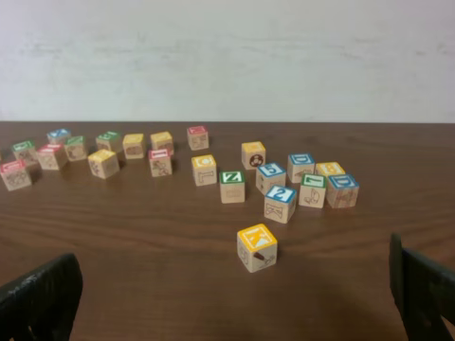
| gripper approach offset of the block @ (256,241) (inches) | 7 |
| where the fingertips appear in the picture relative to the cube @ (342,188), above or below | below |
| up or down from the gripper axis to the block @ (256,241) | down |
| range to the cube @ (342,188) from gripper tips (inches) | 12 |
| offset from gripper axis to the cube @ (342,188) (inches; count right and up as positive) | [5, -4] |
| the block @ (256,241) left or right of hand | right |
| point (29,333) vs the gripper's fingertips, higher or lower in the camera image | lower |
